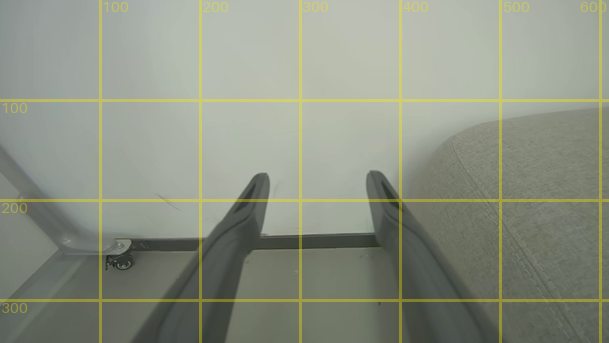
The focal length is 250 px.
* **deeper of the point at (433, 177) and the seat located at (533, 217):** the point at (433, 177)
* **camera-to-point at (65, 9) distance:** 33 centimetres
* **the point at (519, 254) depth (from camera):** 17 centimetres
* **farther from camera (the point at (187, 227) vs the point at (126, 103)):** the point at (187, 227)
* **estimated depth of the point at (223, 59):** 35 centimetres
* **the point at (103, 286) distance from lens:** 60 centimetres
